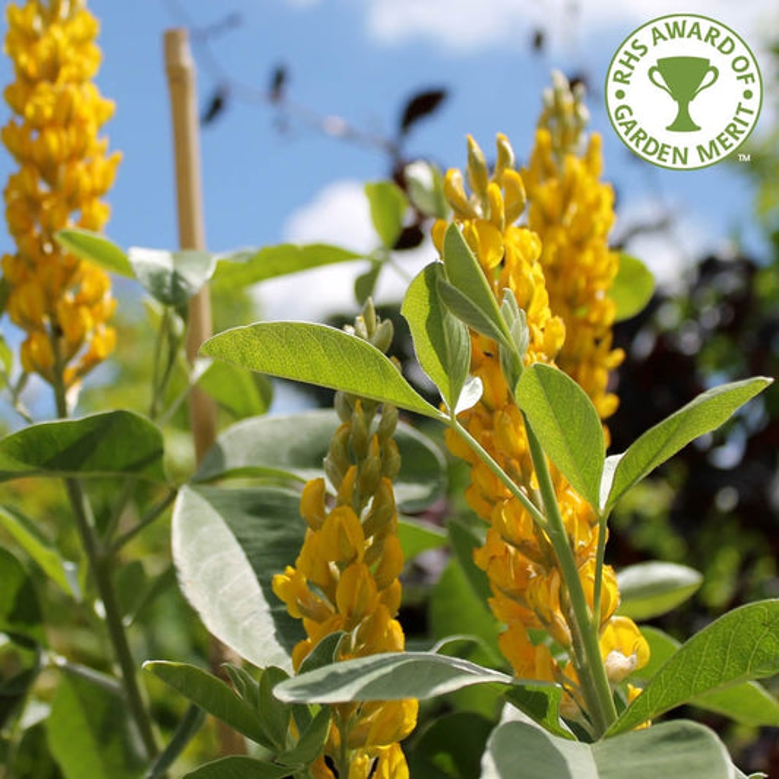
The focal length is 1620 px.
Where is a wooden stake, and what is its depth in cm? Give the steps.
Pixel: (200, 304)
Endpoints: (177, 29), (224, 754)
Apparent size = √((224 - 177)² + (754 - 29)²) = 727 px
Actual size ≈ 25.0 cm
Depth = focal length × actual size / apparent size = 1620 × 25.0 / 727 = 55.7 cm
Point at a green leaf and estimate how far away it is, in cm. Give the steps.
Pixel: (309, 453)
Endpoints: (215, 445), (443, 468)
Apparent size = √((443 - 215)² + (468 - 445)²) = 229 px
Actual size ≈ 6.7 cm
Depth = focal length × actual size / apparent size = 1620 × 6.7 / 229 = 47.4 cm
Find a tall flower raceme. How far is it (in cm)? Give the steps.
Pixel: (509, 446)
Endpoints: (469, 139), (570, 713)
Apparent size = √((570 - 469)² + (713 - 139)²) = 583 px
Actual size ≈ 12.6 cm
Depth = focal length × actual size / apparent size = 1620 × 12.6 / 583 = 35.0 cm
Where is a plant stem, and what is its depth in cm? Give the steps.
Pixel: (105, 583)
Endpoints: (53, 338), (149, 756)
Apparent size = √((149 - 53)² + (756 - 338)²) = 429 px
Actual size ≈ 12.6 cm
Depth = focal length × actual size / apparent size = 1620 × 12.6 / 429 = 47.6 cm
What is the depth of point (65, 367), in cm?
48.6
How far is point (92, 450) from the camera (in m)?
0.440
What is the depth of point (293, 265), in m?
0.496
